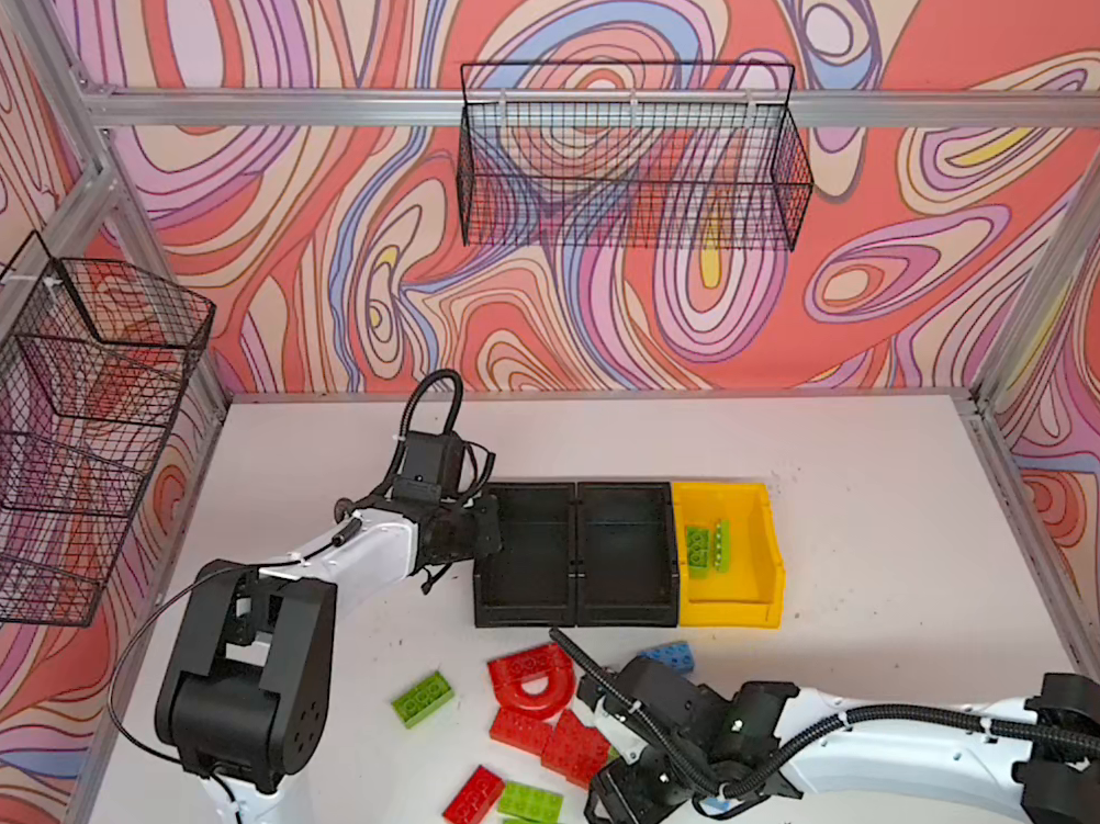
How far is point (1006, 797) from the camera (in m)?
0.47
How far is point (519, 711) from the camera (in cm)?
90.0
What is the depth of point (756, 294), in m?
1.16
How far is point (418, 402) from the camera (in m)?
0.81
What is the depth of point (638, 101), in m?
0.91
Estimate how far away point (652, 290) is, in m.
1.15
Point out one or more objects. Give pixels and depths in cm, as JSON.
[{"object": "red lego", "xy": [482, 788], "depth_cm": 83.9}]
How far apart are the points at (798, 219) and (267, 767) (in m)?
0.71
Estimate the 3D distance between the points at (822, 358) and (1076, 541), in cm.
42.9
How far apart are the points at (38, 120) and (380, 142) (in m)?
0.36
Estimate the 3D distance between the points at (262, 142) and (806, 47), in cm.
64.7
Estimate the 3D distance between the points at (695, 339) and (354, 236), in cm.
51.2
